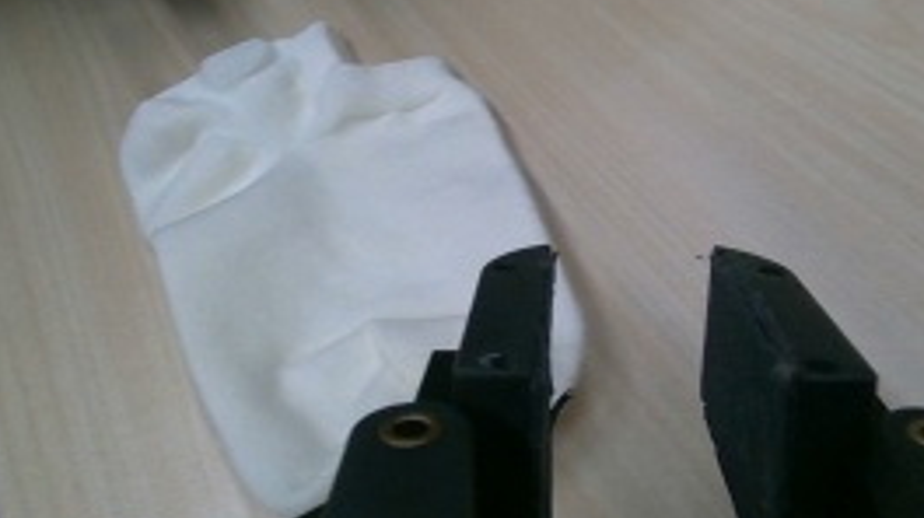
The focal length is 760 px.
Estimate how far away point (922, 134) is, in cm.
17.1
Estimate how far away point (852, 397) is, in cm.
6.8
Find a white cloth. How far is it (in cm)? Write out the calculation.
Pixel: (327, 180)
Edges: (177, 322), (515, 161)
Apparent size = √((515 − 177)² + (322 − 161)²) = 374 px
Real size ≈ 8.6 cm
Distance = focal length × real size ÷ apparent size = 760 × 8.6 ÷ 374 = 17.5 cm
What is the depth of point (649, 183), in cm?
17.7
